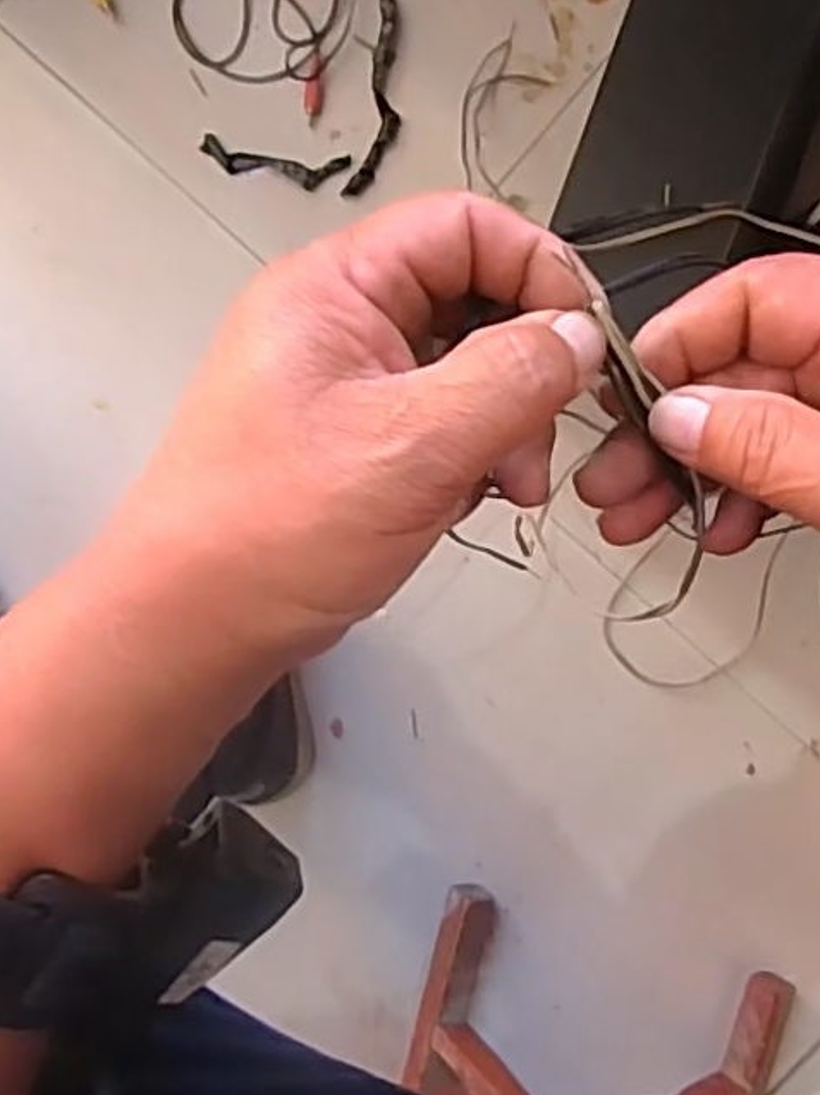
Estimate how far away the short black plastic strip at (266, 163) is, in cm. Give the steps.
Edges: (199, 145), (349, 168)
Actual size ≈ 10.9 cm
Size in pixels = sqrt((349 - 199)^2 + (168 - 145)^2) = 152 px
Focal length ≈ 1000 px
Depth = focal length * actual size / size in pixels = 1000 * 10.9 / 152 = 71.7 cm
